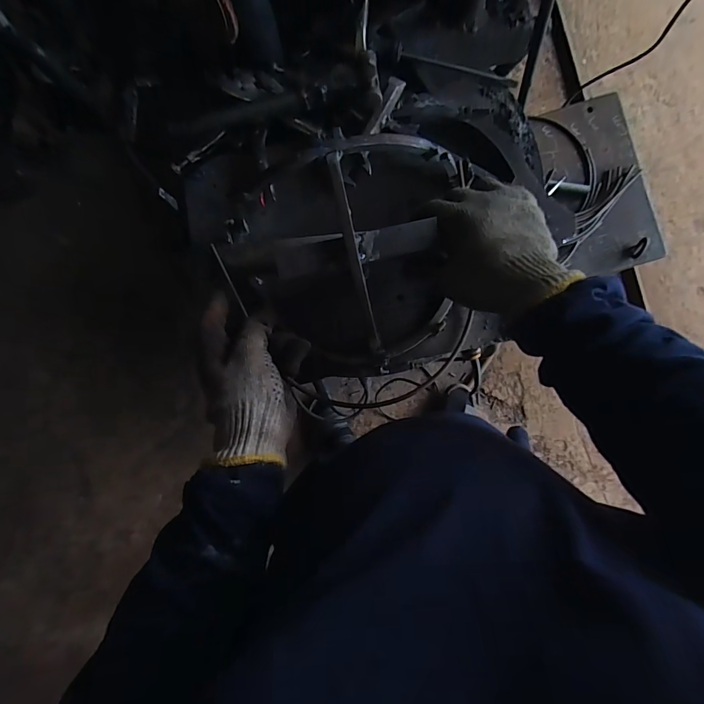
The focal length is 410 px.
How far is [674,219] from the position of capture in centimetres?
129.6

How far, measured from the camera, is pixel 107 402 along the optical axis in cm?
138.7

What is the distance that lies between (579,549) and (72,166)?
170.9cm

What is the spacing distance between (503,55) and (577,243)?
1.192 ft

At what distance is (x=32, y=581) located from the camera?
130.6 centimetres

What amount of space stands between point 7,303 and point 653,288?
209.8cm

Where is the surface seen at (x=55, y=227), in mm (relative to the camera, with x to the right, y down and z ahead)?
(-1014, -425, 1397)

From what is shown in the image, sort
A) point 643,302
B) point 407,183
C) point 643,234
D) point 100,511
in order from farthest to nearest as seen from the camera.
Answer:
point 100,511 → point 643,302 → point 643,234 → point 407,183

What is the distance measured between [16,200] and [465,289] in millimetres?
1673

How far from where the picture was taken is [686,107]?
136.3 centimetres

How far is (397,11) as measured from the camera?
504 mm

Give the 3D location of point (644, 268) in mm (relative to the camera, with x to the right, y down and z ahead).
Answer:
(887, -252, 1236)

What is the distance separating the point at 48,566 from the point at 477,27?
5.742 feet

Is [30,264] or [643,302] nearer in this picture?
[643,302]

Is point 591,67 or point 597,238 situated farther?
point 591,67

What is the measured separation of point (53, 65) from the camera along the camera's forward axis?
115.1cm

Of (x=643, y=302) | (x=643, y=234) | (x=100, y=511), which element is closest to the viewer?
(x=643, y=234)

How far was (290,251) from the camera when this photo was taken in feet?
1.173

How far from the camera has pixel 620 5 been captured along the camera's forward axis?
4.518ft

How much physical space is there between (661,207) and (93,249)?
1891 mm

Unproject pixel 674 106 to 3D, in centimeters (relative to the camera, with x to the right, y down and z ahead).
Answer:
(106.7, -81.1, 134.9)

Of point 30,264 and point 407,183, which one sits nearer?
point 407,183

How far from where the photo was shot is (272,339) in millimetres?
375
